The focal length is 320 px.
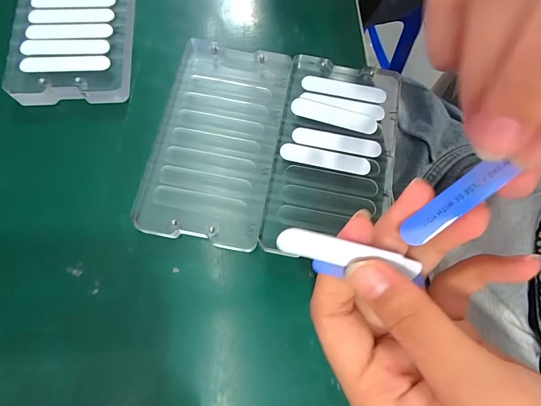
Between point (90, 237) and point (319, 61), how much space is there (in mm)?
172

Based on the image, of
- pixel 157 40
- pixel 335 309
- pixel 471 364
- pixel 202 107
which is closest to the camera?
pixel 471 364

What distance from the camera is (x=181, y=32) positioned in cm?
21.9

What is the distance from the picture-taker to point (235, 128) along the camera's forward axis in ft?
0.61

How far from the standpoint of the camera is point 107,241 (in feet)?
0.58

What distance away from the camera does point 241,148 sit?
18.4 cm

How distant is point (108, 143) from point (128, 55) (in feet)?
0.19

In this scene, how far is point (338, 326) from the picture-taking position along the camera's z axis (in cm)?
11.9

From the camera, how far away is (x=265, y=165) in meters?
0.18

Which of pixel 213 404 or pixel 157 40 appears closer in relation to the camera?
pixel 213 404

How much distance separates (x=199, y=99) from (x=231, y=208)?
70mm

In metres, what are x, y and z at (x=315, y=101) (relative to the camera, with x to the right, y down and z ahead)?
(0.027, -0.061, 0.191)

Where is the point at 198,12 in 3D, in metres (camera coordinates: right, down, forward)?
(-0.050, -0.133, 0.224)

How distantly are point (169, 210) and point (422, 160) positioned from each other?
0.28m

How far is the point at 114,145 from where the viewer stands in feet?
0.62

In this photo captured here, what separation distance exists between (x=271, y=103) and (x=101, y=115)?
106 mm

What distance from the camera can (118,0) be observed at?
20.9cm

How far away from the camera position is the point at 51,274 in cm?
17.1

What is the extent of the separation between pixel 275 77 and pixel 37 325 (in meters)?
0.19

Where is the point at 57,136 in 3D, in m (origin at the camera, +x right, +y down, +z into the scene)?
(-0.127, -0.040, 0.190)

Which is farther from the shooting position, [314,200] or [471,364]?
[314,200]

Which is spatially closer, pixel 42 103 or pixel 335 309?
pixel 335 309

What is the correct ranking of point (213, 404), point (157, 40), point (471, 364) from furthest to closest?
point (157, 40), point (213, 404), point (471, 364)
